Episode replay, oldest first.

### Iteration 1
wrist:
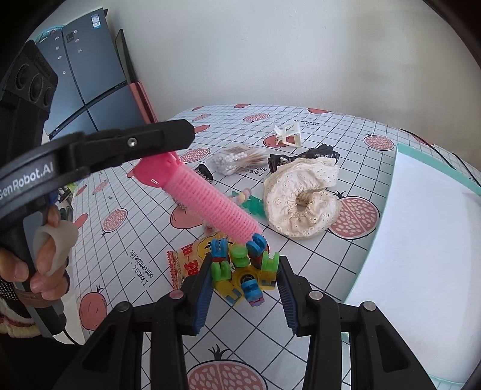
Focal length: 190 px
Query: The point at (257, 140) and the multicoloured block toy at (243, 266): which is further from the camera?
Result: the point at (257, 140)

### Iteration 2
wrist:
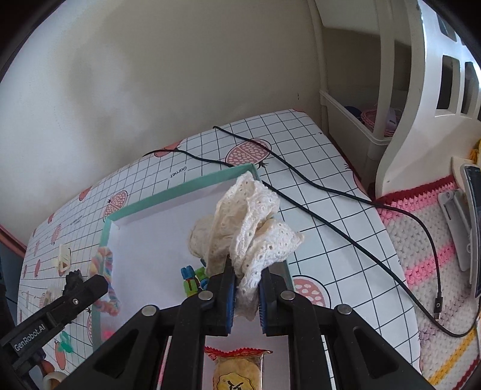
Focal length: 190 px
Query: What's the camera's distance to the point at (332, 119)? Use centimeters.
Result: 34.0 centimetres
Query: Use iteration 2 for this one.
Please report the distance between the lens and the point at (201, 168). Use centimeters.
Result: 26.7 centimetres
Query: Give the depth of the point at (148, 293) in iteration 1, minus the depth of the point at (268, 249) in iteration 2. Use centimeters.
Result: 7.6 centimetres
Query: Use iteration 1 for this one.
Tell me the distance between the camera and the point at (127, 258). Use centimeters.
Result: 21.2 centimetres
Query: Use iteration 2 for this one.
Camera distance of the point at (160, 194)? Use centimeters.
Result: 21.6 centimetres
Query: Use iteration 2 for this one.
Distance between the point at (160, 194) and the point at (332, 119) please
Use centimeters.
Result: 37.2 centimetres
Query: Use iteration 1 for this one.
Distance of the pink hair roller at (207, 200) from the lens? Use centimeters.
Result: 12.0 centimetres
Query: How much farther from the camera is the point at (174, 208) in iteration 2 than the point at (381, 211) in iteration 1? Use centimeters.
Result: 5.7 centimetres
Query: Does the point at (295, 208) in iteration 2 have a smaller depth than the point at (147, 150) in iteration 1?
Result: no
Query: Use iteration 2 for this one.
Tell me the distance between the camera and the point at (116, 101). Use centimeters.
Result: 28.7 centimetres
